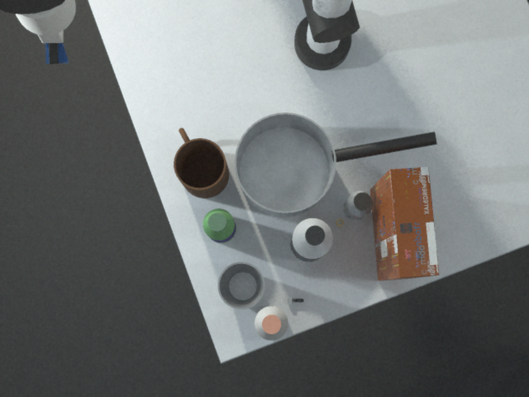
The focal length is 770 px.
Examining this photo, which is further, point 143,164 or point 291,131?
point 143,164

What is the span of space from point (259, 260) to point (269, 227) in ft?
0.20

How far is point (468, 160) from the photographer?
4.517 ft

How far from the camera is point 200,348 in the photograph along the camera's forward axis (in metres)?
2.19

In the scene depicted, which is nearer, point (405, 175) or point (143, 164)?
point (405, 175)

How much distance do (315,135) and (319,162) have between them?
0.175ft

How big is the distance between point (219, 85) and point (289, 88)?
0.419 ft

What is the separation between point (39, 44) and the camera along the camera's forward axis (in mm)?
2305

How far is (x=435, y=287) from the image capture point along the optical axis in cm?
220.9

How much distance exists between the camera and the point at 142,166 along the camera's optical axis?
225.7 cm

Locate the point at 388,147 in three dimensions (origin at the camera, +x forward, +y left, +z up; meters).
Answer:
(1.268, -0.205, 0.084)

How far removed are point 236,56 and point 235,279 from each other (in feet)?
1.33

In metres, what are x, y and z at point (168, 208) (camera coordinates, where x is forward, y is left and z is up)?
(1.368, 0.171, -0.017)

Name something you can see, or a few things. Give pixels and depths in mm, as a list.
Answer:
- mug (201, 166): 1373 mm
- pot (298, 161): 1374 mm

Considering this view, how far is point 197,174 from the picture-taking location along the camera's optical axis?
1.37 meters

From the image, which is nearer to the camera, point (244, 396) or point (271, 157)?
point (271, 157)

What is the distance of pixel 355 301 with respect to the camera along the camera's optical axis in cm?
134.6

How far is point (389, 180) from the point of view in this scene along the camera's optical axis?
3.794ft
